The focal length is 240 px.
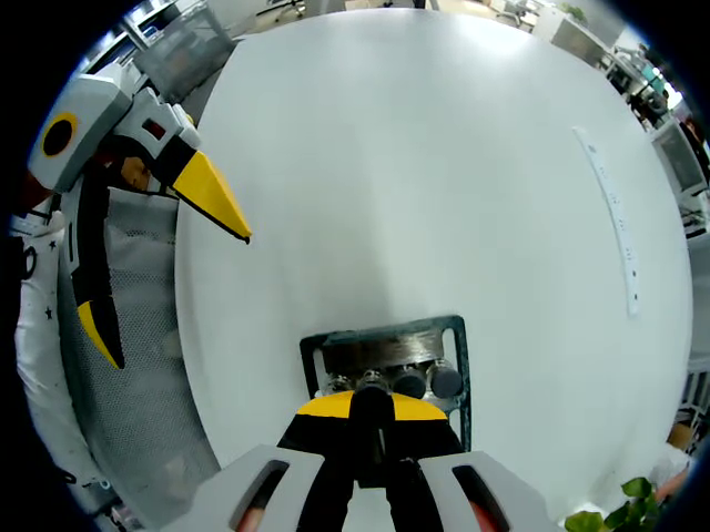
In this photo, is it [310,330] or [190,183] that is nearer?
[190,183]

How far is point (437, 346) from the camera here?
144mm

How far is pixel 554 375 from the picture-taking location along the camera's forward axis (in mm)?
176

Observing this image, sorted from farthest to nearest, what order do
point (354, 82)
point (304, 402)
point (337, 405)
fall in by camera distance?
1. point (354, 82)
2. point (304, 402)
3. point (337, 405)

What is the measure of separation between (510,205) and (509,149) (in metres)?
0.078

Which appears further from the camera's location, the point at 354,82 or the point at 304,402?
the point at 354,82

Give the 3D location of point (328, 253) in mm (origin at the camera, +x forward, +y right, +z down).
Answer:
(201, -32, -24)

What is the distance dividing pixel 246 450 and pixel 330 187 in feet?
0.967

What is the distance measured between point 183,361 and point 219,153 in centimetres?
26.9

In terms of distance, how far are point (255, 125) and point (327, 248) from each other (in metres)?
0.197

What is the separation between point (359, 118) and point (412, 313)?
212 mm

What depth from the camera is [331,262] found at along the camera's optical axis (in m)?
0.200

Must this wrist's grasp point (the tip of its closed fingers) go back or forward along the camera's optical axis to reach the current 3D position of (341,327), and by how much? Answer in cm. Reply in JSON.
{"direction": "forward", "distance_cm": 6.9}

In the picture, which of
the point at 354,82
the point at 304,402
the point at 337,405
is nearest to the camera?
the point at 337,405

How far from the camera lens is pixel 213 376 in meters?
0.197

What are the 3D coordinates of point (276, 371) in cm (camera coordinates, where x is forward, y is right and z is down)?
(19.4, -8.2, 8.3)

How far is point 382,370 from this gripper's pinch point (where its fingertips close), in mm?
19

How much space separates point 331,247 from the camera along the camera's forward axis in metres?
0.201

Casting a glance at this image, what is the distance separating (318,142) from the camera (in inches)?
8.41

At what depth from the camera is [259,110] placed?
0.226 meters

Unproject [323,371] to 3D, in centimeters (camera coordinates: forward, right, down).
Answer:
(18.9, -3.6, 7.8)

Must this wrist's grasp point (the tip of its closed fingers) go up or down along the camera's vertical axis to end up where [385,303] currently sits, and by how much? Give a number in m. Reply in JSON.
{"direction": "up", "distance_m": 0.044}

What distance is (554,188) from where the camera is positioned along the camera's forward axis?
0.636 ft

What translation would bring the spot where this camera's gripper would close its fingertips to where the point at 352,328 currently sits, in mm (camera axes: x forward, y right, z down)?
(68, -15, -22)

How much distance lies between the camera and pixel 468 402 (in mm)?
174

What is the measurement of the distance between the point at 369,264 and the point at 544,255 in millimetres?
178

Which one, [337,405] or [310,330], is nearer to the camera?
[337,405]
